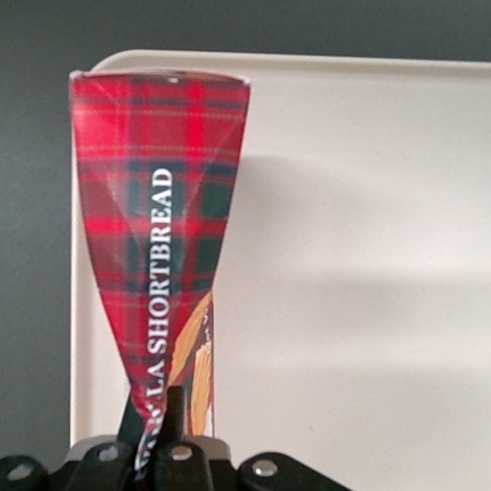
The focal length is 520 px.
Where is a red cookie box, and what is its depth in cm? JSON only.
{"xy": [162, 279], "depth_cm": 11.4}
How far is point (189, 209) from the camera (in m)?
0.114
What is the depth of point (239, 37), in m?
0.279
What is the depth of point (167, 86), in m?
0.112
